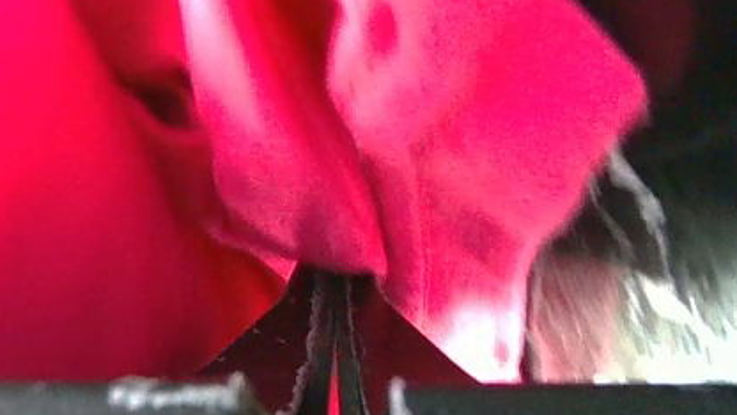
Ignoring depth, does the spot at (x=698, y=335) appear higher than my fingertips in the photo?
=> No.
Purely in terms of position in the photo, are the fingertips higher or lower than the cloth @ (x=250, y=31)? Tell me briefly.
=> The fingertips are lower in the photo.
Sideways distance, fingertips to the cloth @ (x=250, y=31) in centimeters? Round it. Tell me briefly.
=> 1 centimeter left, roughly.
